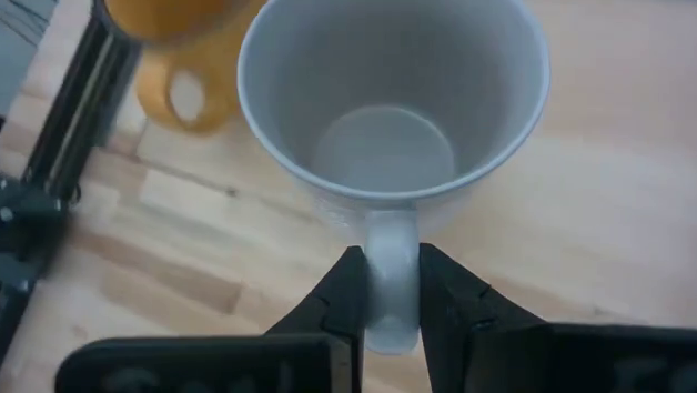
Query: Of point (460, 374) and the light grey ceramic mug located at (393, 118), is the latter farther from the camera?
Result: Yes
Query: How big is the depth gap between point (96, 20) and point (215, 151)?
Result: 7.0 centimeters
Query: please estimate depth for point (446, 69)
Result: 14.3 centimeters
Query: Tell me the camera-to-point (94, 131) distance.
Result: 50.1 centimeters
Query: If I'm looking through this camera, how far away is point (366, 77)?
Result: 15.4 centimeters
